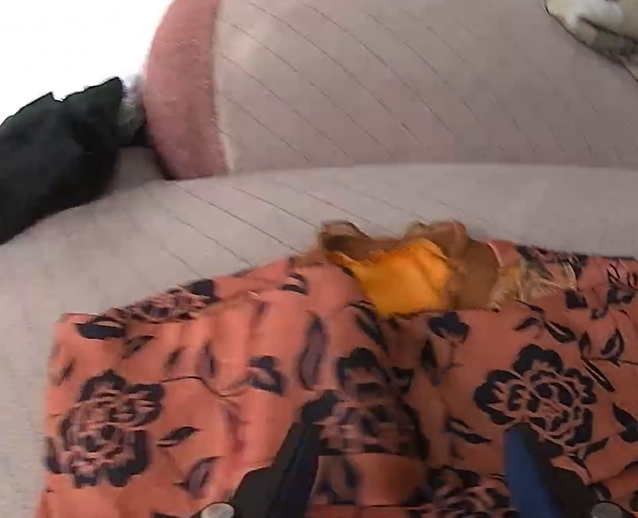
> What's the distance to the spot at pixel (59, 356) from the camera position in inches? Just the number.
8.5
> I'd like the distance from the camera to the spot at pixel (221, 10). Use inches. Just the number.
16.4
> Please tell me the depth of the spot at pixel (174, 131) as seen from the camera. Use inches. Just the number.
18.2
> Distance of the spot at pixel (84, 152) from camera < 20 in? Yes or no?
yes
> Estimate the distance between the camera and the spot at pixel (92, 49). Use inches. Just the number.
21.2
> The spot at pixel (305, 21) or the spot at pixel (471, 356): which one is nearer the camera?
spot at pixel (471, 356)
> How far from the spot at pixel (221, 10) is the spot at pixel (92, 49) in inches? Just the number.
10.9
